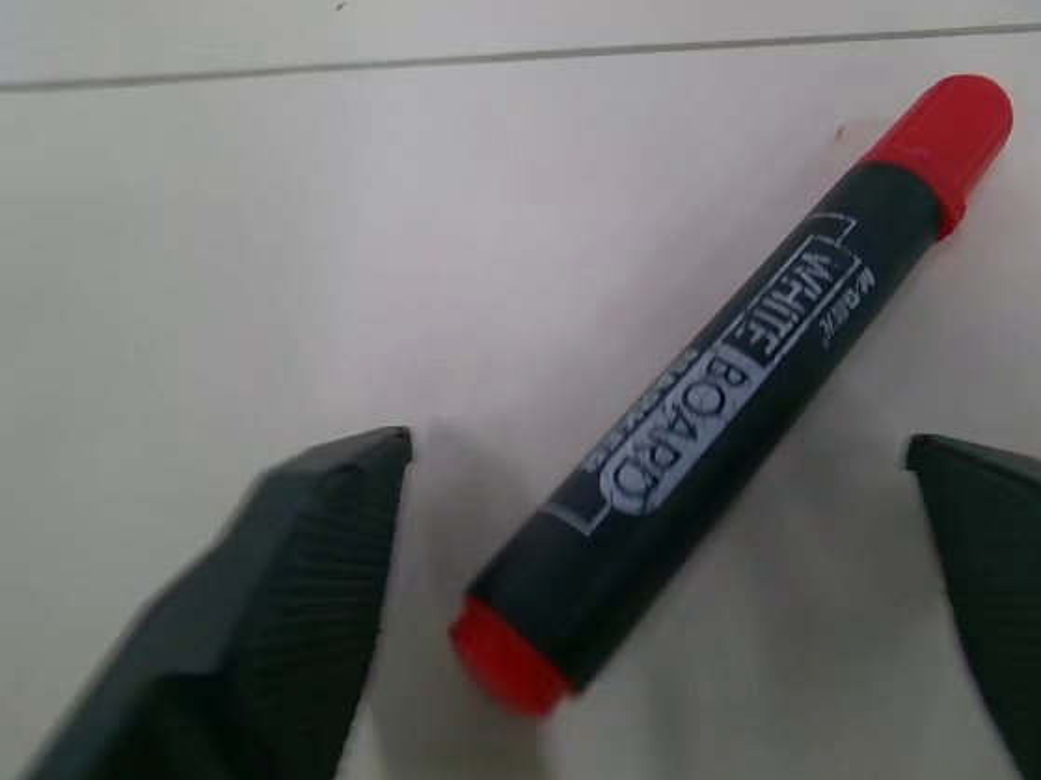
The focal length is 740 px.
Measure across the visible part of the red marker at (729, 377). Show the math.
Real span ~ 1.7 cm
Edge pixels: (689, 344), (786, 425)
Apparent span = sqrt((786 - 689)**2 + (425 - 344)**2) = 126 px
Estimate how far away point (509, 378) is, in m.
0.112
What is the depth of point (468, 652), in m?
0.085
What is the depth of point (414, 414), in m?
0.110
